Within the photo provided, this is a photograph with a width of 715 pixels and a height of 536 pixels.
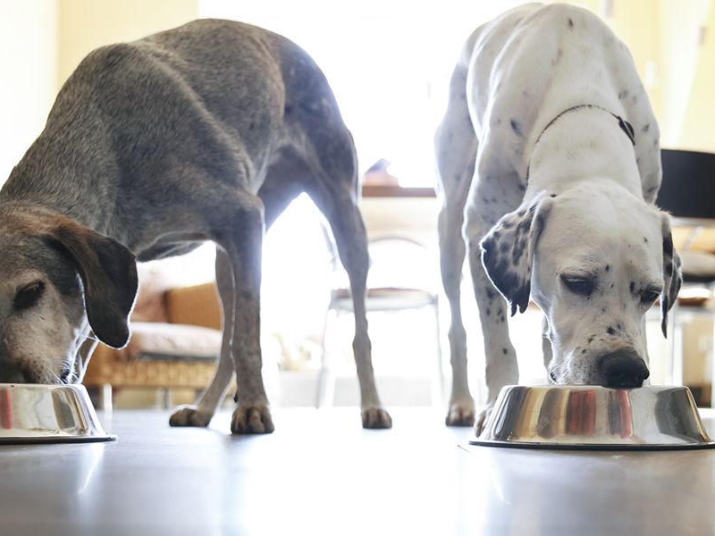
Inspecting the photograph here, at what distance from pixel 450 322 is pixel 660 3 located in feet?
30.1

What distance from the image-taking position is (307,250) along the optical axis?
35.7 ft

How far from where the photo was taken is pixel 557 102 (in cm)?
266

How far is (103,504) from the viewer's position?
1053 millimetres

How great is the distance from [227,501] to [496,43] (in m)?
2.14

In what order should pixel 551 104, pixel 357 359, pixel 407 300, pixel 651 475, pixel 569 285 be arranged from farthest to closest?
pixel 407 300
pixel 357 359
pixel 551 104
pixel 569 285
pixel 651 475

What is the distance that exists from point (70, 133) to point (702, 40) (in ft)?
27.4

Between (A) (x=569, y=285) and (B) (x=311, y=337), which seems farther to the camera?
(B) (x=311, y=337)

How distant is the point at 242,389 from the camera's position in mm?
2795

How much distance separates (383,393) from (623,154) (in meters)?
7.00

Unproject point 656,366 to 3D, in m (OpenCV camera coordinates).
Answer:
(2.53, 0.84, 10.05)

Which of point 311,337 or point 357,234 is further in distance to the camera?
point 311,337

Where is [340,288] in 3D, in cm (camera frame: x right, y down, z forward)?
(-9, 11, 609)

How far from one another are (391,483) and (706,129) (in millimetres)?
9661

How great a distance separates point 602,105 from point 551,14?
0.36 metres

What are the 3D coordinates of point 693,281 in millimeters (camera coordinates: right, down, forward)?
(1667, 69, 5887)

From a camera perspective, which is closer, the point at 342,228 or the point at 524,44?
the point at 524,44

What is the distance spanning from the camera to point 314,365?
9.79m

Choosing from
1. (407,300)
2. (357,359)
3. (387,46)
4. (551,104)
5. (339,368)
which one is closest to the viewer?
(551,104)

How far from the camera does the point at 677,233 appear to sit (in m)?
7.15

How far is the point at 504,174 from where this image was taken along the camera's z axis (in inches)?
109

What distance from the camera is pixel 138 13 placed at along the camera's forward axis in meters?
11.2

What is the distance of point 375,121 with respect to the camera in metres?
11.9
